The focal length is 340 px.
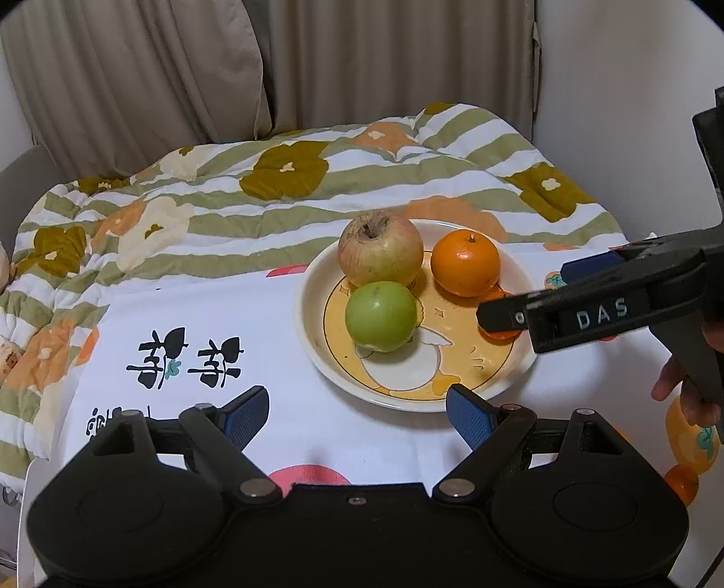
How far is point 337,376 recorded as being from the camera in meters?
0.22

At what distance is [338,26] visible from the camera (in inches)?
33.48

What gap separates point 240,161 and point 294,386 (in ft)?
3.03

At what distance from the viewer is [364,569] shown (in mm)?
41

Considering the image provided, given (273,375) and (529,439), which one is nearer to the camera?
(529,439)

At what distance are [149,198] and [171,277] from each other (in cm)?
41.7

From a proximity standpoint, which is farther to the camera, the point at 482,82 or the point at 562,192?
the point at 482,82

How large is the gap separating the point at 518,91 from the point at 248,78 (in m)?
1.01

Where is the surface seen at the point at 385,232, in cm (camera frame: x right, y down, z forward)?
(2.2, -6.4, 25.9)

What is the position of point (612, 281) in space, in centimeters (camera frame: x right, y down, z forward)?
(9.7, -1.2, 10.1)

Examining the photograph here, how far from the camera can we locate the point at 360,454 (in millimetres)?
214

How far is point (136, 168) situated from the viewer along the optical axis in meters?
1.16

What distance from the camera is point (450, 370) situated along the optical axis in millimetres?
243

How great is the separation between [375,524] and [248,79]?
1174 millimetres

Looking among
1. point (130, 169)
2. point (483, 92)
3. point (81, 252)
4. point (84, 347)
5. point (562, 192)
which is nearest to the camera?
point (84, 347)

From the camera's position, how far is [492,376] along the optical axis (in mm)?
233

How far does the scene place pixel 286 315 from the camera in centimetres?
30.2
